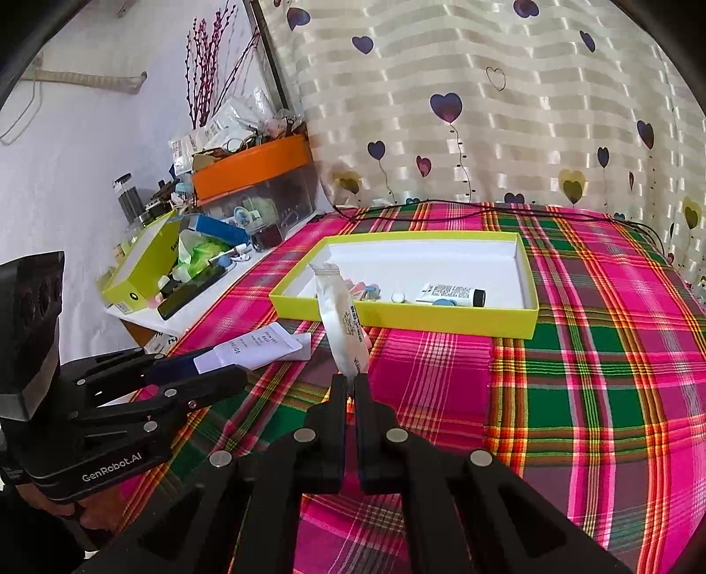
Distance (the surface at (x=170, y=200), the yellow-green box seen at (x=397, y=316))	91.3 centimetres.
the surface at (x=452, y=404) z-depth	18.2 centimetres.
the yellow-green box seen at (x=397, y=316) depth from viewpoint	24.8 centimetres.
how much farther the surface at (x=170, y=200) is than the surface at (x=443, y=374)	53.1 centimetres.
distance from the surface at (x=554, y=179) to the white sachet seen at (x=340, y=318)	57.5 centimetres.
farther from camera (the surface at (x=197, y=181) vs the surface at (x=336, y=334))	The surface at (x=197, y=181).
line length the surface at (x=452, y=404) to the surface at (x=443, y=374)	3.0 centimetres.
